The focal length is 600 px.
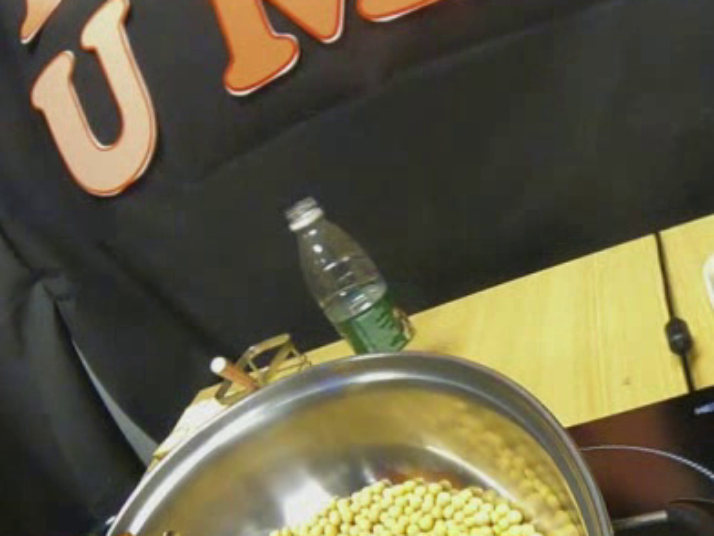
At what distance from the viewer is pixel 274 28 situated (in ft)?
2.211

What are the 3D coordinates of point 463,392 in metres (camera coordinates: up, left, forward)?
(-0.054, -0.040, 0.218)

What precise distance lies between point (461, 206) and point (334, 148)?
0.184 metres

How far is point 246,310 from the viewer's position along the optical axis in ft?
2.967

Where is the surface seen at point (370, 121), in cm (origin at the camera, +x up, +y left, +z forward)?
(19.4, -0.5, 68.8)

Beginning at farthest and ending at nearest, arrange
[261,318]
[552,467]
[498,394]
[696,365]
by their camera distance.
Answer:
[261,318] > [696,365] > [498,394] > [552,467]

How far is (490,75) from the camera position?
24.02 inches

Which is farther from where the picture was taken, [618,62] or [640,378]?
[618,62]

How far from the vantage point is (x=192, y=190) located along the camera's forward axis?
32.55 inches

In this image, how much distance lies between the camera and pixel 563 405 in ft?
1.334

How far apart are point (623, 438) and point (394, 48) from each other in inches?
21.24

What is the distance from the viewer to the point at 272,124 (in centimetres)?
73.6

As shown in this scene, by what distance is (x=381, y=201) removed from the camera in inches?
28.89

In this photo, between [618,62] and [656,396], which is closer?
[656,396]

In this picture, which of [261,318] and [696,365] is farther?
[261,318]

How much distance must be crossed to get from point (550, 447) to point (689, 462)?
125 mm

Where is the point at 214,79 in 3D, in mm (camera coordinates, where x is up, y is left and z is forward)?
(268, 221, 731)

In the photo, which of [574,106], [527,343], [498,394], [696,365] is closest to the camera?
[498,394]

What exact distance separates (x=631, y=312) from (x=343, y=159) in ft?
1.372

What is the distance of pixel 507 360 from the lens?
513mm

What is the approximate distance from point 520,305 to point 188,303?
58.3cm

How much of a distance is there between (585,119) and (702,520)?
0.576 metres

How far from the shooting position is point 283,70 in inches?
27.32
